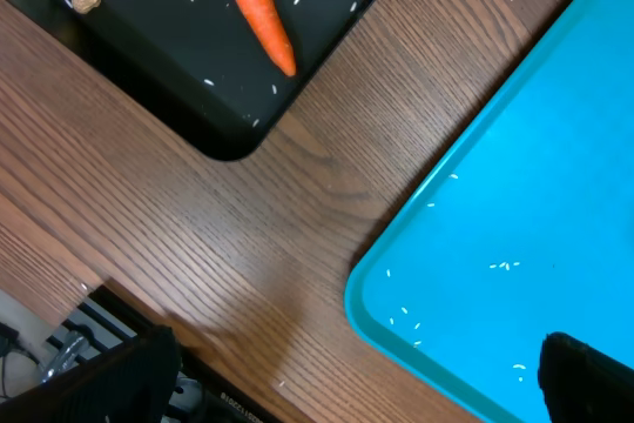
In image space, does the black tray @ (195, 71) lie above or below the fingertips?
The black tray @ (195, 71) appears above the fingertips in the shot.
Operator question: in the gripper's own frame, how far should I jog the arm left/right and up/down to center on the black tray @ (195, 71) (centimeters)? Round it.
Go 11 centimeters to the left and 4 centimeters up.
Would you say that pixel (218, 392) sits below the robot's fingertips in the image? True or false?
True.
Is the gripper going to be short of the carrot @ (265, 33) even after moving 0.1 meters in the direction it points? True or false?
True.
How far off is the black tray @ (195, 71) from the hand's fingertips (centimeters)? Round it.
About 24 centimeters from the black tray @ (195, 71).
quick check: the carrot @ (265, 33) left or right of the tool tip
It's left for the carrot @ (265, 33).
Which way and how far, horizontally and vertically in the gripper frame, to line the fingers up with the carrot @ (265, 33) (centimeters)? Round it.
Aligning the claw with the carrot @ (265, 33) in the end effector's frame takes 6 centimeters to the left and 7 centimeters up.
